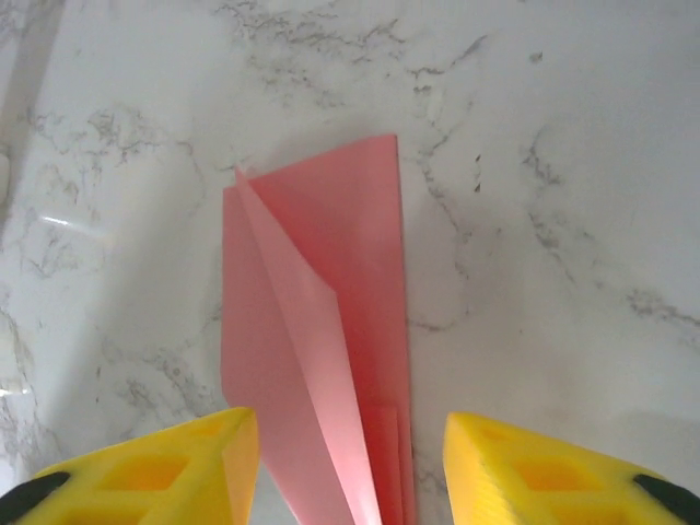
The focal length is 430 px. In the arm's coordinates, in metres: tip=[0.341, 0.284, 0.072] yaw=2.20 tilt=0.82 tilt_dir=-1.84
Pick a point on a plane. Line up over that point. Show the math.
Plane: at (318, 328)
Where the gripper would land: (451, 402)
Error right in the image ≈ -0.054 m
Error up in the image ≈ 0.024 m
Image right, in the arm's axes = (cos(yaw), sin(yaw)) = (cos(2.20), sin(2.20)) = (-0.589, 0.808)
Image up, in the arm's axes = (-sin(yaw), cos(yaw)) = (-0.808, -0.589)
Move = error right × image right + error up × image up = -0.054 × (-0.589, 0.808) + 0.024 × (-0.808, -0.589) = (0.012, -0.058) m
Target = tip + move = (0.341, 0.284) + (0.012, -0.058) = (0.353, 0.226) m
Distance to move = √(0.012² + (-0.058)²) = 0.059 m
Lined up before moving (within 0.02 m)? 0.059 ≥ 0.02, so no
